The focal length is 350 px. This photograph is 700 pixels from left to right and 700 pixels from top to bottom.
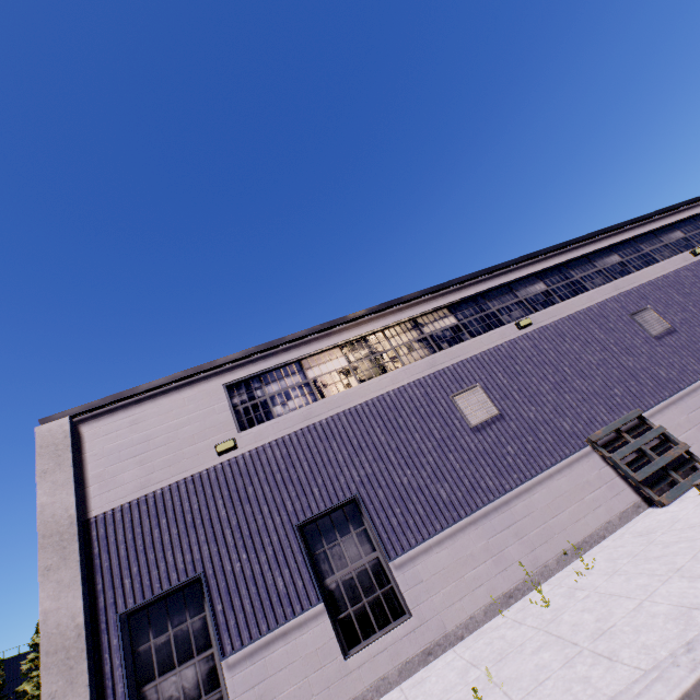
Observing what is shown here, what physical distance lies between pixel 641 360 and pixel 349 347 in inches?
352

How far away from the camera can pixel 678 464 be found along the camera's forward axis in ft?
28.0

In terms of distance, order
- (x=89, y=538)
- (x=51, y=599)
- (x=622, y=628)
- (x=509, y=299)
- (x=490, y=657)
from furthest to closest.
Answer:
(x=509, y=299)
(x=89, y=538)
(x=51, y=599)
(x=490, y=657)
(x=622, y=628)

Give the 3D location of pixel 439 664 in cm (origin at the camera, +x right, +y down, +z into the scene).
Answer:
(160, 563, 627)

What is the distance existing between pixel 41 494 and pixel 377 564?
731cm

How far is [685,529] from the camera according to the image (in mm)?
6098

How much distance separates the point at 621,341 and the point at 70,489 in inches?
605

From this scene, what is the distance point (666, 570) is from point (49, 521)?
36.1 feet

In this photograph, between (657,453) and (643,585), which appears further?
(657,453)

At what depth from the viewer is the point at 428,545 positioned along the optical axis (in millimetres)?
7582

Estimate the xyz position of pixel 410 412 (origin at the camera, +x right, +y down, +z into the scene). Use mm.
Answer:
(1603, 1661, 9242)

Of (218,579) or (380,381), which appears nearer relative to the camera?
(218,579)

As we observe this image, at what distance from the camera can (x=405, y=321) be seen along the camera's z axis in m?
11.0

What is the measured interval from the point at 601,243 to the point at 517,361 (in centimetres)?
740

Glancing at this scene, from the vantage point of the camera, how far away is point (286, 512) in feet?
25.4

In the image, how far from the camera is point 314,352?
10.1 metres

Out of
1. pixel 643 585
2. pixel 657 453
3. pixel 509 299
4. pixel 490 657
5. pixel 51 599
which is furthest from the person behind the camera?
pixel 509 299

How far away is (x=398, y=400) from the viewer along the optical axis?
30.9ft

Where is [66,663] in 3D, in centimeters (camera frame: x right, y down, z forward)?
(-491, 542, 605)

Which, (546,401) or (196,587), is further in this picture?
(546,401)

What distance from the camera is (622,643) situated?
4070 mm

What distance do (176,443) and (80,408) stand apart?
8.42 feet

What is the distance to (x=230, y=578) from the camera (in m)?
7.02
